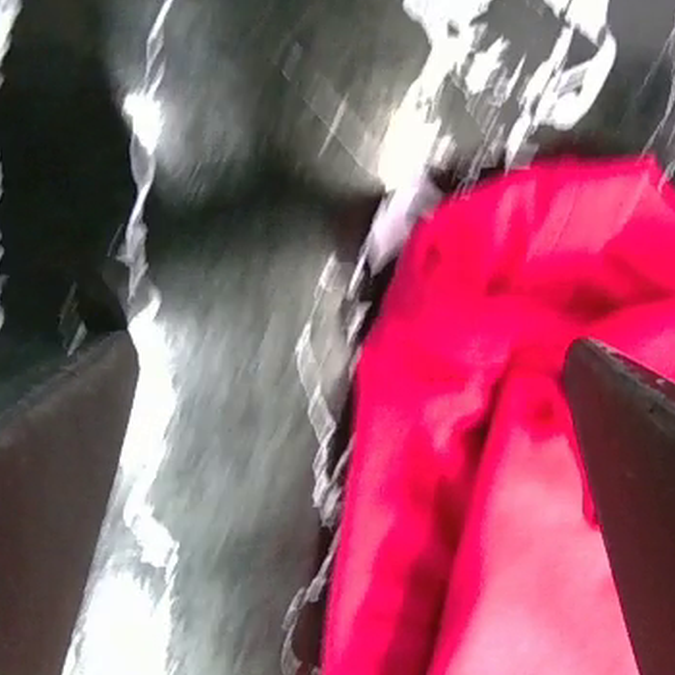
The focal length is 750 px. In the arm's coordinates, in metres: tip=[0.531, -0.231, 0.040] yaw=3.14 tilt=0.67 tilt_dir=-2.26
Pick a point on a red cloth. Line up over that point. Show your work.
Red cloth: at (475, 602)
Where the gripper would land: (309, 318)
Error right in the picture ~ 0.024 m
Error up in the picture ~ -0.060 m
Picture right, in the arm's axes = (cos(yaw), sin(yaw)) = (cos(3.14), sin(3.14)) = (-1.000, 0.002)
Picture up, in the arm's axes = (-sin(yaw), cos(yaw)) = (-0.002, -1.000)
Move = error right * picture right + error up * picture up = 0.024 * (-1.000, 0.002) + (-0.060) * (-0.002, -1.000) = (-0.024, 0.060) m
Target = tip + move = (0.531, -0.231) + (-0.024, 0.060) = (0.507, -0.171) m
Distance to move = sqrt((-0.024)**2 + 0.060**2) = 0.065 m
Lined up already (within 0.02 m)? 0.065 >= 0.02, so no
